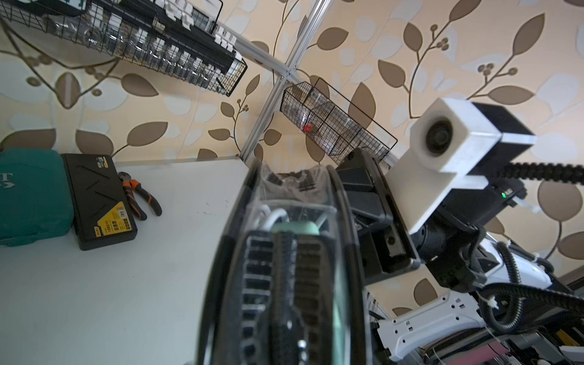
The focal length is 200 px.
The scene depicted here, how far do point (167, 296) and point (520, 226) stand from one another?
868 millimetres

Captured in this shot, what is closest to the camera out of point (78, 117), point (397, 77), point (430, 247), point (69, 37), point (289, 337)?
point (289, 337)

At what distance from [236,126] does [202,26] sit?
1.556 ft

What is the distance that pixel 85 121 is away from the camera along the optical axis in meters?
0.472

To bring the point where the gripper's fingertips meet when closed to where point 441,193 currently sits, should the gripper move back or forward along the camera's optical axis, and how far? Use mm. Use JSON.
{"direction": "forward", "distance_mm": 38}

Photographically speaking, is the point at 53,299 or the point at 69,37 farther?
the point at 53,299

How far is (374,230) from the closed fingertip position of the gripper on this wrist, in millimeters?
102

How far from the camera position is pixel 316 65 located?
772 mm

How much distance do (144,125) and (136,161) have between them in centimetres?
11.7

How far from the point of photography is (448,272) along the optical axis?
0.787 ft

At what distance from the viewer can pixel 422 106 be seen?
614 mm

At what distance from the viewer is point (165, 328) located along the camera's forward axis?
1.216 ft

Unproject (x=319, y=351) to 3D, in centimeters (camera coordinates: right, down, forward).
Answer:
(0.8, 4.8, 6.1)

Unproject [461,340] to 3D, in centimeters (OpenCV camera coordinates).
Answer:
(51.3, 44.8, 61.2)

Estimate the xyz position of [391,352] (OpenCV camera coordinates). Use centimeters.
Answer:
(21.0, 33.4, 42.5)

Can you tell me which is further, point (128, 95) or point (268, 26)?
point (268, 26)

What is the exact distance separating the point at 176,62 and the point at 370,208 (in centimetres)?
41.9

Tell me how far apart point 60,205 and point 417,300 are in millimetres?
964

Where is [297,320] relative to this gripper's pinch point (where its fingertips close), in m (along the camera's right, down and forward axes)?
(0.002, -0.009, -0.030)

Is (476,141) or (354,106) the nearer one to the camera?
(476,141)

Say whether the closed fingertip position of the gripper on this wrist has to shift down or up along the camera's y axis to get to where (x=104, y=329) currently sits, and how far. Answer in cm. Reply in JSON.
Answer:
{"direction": "down", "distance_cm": 17.3}

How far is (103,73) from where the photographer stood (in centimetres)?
44.0

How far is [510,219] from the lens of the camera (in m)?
0.543

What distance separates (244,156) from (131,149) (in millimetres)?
451

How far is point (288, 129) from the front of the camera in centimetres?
87.2

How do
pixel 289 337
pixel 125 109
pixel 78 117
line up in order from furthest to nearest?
pixel 125 109, pixel 78 117, pixel 289 337

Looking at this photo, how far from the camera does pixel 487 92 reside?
0.538 metres
